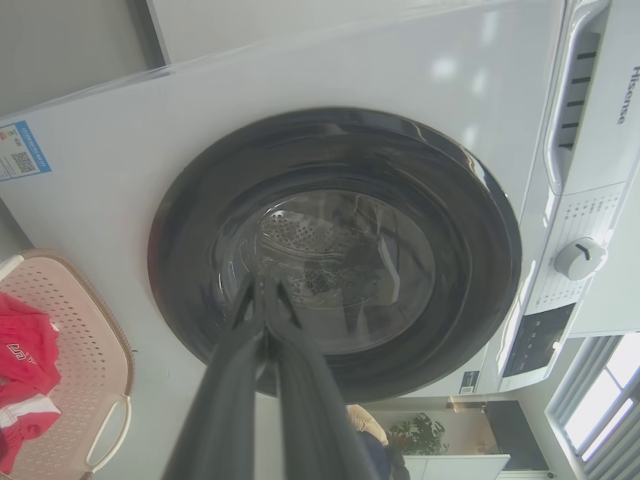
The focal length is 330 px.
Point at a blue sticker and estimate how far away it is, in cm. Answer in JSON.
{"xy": [5, 149], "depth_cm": 43.1}
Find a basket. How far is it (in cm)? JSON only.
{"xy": [35, 277], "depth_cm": 45.8}
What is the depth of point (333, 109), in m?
0.331
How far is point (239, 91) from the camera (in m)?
0.345
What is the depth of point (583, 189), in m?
0.377
